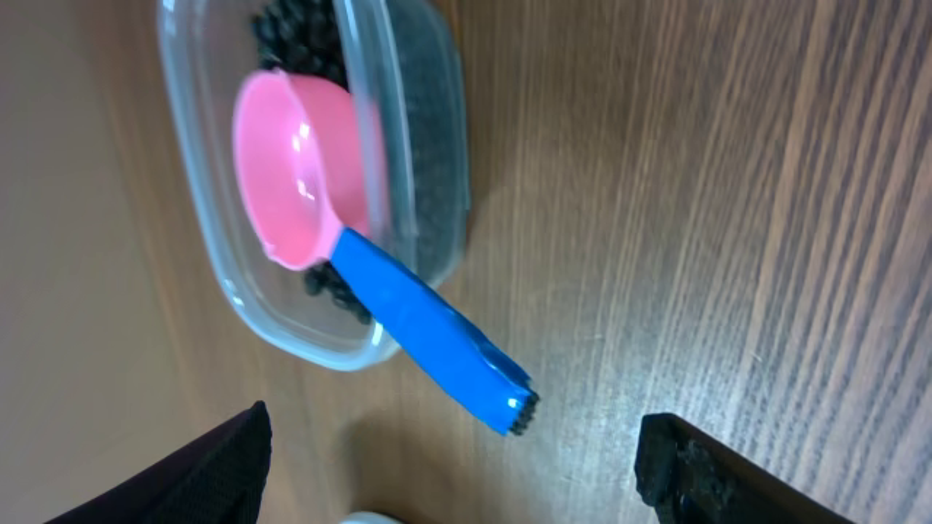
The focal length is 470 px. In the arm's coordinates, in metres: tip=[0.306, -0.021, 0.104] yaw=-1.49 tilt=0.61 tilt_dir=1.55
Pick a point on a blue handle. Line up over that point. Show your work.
Blue handle: pixel (481, 377)
Where the gripper would land: (632, 263)
Error right in the picture ≈ -0.013 m
Error up in the picture ≈ -0.007 m
Picture right, in the arm's axes = (cos(yaw), sin(yaw)) = (cos(-1.49), sin(-1.49)) = (0.081, -0.997)
Picture up, in the arm's axes = (-sin(yaw), cos(yaw)) = (0.997, 0.081)
Move = error right * picture right + error up * picture up = -0.013 * (0.081, -0.997) + (-0.007) * (0.997, 0.081) = (-0.008, 0.012) m
Target = tip + move = (0.306, -0.021) + (-0.008, 0.012) = (0.298, -0.009) m
Distance to move = sqrt((-0.008)^2 + 0.012^2) = 0.014 m
Lined up already (within 0.02 m)? 0.014 < 0.02, so yes
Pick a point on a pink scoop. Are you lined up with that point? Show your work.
Pink scoop: pixel (309, 118)
Where the gripper would land: (632, 263)
Error right in the picture ≈ -0.098 m
Error up in the picture ≈ 0.054 m
Picture right, in the arm's axes = (cos(yaw), sin(yaw)) = (cos(-1.49), sin(-1.49)) = (0.081, -0.997)
Picture up, in the arm's axes = (-sin(yaw), cos(yaw)) = (0.997, 0.081)
Move = error right * picture right + error up * picture up = -0.098 * (0.081, -0.997) + 0.054 * (0.997, 0.081) = (0.046, 0.102) m
Target = tip + move = (0.306, -0.021) + (0.046, 0.102) = (0.352, 0.081) m
Distance to move = sqrt(0.046^2 + 0.102^2) = 0.112 m
Lined up (within 0.02 m)? 0.112 >= 0.02, so no
